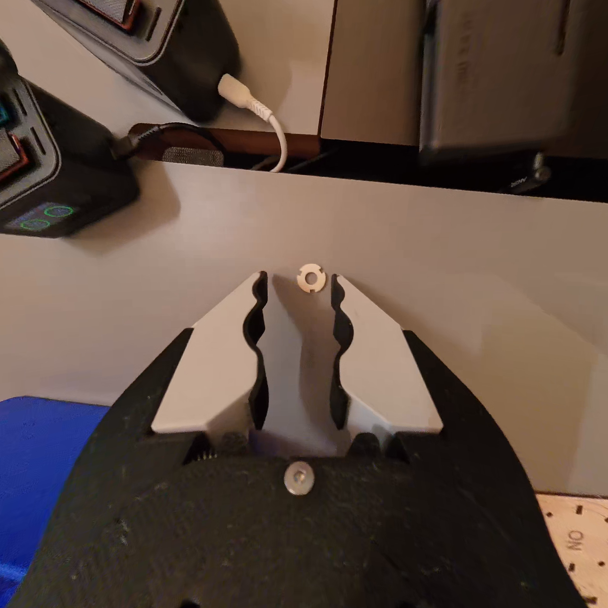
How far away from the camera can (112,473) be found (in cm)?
5.4

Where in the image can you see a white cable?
(263, 111)

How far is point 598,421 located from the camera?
14.5 cm

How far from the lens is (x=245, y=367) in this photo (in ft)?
0.259

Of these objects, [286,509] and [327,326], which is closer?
[286,509]

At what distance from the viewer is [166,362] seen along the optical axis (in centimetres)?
8.0

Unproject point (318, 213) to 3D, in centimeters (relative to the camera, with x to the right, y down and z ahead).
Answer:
(0.8, -5.3, 14.9)

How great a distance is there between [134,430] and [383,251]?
0.449ft

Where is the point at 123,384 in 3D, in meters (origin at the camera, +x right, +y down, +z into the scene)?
(-0.131, 0.058, 0.185)

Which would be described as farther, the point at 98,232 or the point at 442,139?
the point at 98,232

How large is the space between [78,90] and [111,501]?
0.225 m

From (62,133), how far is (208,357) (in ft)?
0.429

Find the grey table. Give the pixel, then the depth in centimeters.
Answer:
[427, 263], 14.6 centimeters

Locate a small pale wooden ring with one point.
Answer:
(311, 278)

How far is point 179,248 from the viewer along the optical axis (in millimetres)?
164

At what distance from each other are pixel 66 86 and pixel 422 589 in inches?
10.59

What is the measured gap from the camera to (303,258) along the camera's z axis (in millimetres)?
155

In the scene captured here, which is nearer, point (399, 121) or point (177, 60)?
point (177, 60)

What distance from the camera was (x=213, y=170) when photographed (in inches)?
6.07

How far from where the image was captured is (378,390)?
0.072 m

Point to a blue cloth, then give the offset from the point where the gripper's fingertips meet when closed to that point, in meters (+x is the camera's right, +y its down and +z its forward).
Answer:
(39, 460), offset (-0.136, 0.095, -0.021)
